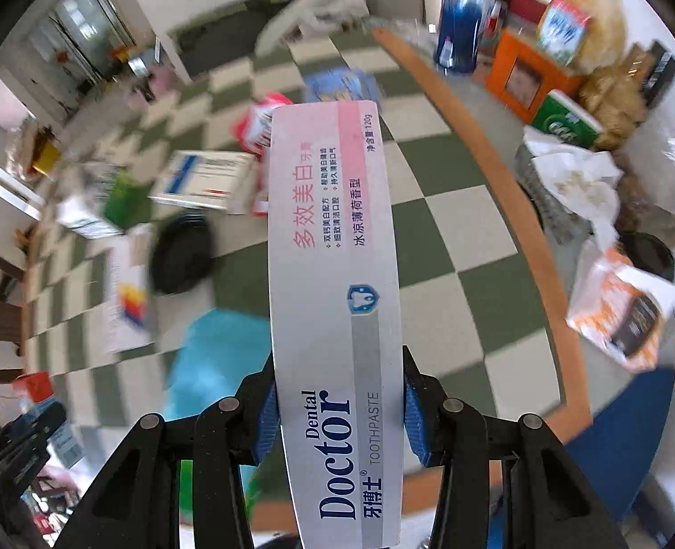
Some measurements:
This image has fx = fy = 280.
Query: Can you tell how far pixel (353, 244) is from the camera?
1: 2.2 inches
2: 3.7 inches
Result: 2
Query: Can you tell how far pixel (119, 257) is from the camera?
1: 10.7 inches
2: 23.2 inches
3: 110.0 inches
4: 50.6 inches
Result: 1
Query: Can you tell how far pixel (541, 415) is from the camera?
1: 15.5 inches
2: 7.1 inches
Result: 2
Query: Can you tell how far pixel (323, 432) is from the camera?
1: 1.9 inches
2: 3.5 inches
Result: 2
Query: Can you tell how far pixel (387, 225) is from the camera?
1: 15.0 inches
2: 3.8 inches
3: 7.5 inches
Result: 2
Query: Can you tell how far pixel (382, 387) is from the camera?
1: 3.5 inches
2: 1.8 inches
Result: 1
